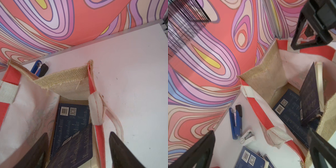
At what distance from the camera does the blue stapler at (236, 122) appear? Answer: 45.9 cm
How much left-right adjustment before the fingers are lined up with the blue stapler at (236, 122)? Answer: left by 11.7 cm
